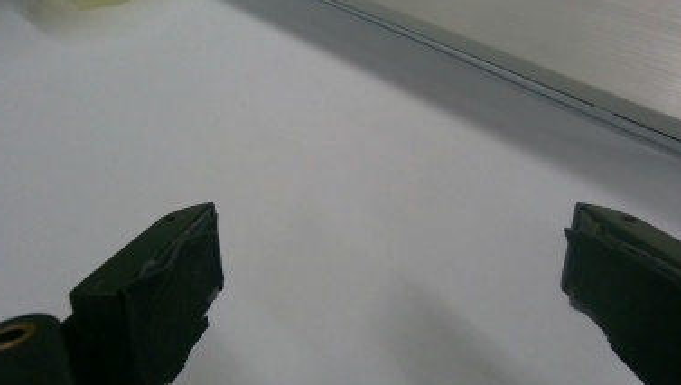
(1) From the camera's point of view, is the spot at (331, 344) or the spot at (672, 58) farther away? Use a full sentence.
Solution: Measured from the camera, the farther of the spot at (672, 58) and the spot at (331, 344) is the spot at (672, 58).
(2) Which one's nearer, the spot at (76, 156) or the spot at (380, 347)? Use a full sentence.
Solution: Between the spot at (76, 156) and the spot at (380, 347), the one closer to the camera is the spot at (380, 347).
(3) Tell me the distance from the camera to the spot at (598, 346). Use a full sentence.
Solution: From the viewpoint of this photo, the spot at (598, 346) is 13.2 cm away.
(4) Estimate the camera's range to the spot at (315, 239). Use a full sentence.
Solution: Looking through the camera, the spot at (315, 239) is about 17.2 cm away.
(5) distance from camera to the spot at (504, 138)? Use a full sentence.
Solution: The distance between the lens and the spot at (504, 138) is 19.0 cm.
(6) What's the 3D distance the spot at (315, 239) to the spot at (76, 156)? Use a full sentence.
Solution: Measured in 3D, the distance from the spot at (315, 239) to the spot at (76, 156) is 14.9 cm.
